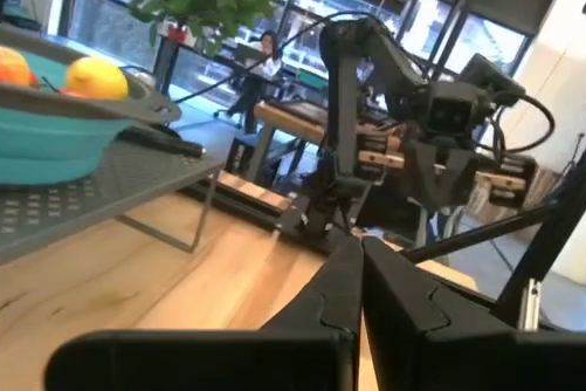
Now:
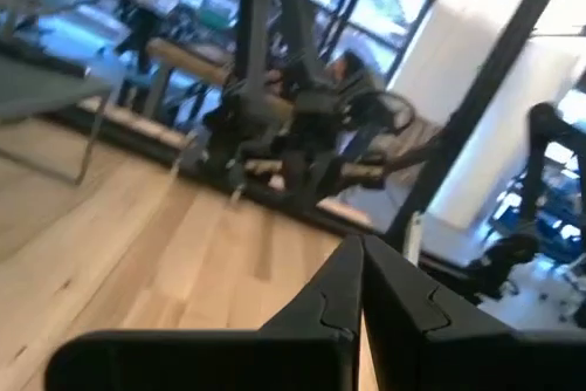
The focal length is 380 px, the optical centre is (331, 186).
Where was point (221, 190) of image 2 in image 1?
[320, 252]
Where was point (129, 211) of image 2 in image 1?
[234, 277]
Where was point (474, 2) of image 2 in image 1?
[582, 34]
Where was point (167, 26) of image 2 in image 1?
[272, 88]
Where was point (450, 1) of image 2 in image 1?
[552, 37]
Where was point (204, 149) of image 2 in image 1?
[303, 211]
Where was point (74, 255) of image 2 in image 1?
[185, 325]
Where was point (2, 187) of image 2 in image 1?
[133, 256]
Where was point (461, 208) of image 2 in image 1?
[583, 261]
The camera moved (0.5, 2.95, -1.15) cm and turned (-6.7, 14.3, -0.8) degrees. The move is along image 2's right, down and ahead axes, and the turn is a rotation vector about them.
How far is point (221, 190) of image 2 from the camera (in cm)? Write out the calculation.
Match in image 1: (320, 252)
Lens distortion: small
With the camera's turn undone = (320, 252) rotated by (6.7, -14.3, 0.8) degrees = (222, 208)
Shift in y = 208 - 190 = 18 px
Pixels from centre = 208 - 186 = 22 px
Depth = (focal length · move down - pixels from centre · move ahead) / shift = (380 · 2.95 - 22 · (-1.15)) / 18 = (1121 - (-25.3)) / 18 = 1146.3 / 18 = 63.7 cm
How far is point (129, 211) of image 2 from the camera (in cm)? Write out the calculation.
Match in image 1: (234, 277)
Lens distortion: small
With the camera's turn undone = (234, 277) rotated by (6.7, -14.3, 0.8) degrees = (126, 236)
Shift in y = 236 - 211 = 25 px
Pixels from centre = 236 - 186 = 50 px
Depth = (focal length · move down - pixels from centre · move ahead) / shift = (380 · 2.95 - 50 · (-1.15)) / 25 = (1121 - (-57.5)) / 25 = 1178.5 / 25 = 47.1 cm
